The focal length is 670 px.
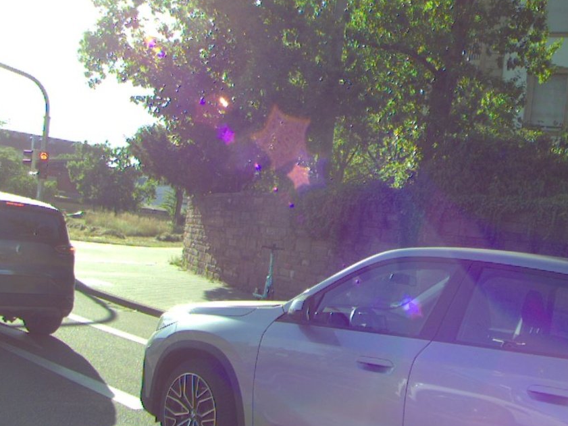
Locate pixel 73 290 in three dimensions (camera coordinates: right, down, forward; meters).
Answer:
(-2.46, 0.89, 8.00)

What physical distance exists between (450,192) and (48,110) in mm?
13971

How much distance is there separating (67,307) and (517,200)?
6937mm

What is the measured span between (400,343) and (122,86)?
19.7 m

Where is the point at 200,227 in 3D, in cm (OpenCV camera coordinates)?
(-254, 45, 2074)

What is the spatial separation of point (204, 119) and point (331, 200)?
7014mm

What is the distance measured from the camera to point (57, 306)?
7740 millimetres

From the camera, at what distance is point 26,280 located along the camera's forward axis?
24.8 ft

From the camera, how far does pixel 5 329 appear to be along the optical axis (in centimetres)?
863

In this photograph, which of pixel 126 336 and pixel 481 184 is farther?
pixel 481 184

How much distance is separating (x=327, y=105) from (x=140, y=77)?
7250mm

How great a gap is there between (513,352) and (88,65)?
14114mm

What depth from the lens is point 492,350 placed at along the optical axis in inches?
140

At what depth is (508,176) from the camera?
1120cm

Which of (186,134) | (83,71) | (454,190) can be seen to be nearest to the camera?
(454,190)

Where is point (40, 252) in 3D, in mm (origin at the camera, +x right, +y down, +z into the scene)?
(-2705, 433, 7604)

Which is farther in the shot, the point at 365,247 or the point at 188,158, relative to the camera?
the point at 188,158

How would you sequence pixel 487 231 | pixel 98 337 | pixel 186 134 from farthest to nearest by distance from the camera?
pixel 186 134 → pixel 487 231 → pixel 98 337

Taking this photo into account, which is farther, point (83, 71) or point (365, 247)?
point (83, 71)

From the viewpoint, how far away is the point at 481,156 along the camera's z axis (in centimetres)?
1162

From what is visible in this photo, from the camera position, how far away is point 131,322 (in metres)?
10.8

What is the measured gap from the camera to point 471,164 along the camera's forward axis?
11.6m

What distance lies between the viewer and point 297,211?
47.8 feet
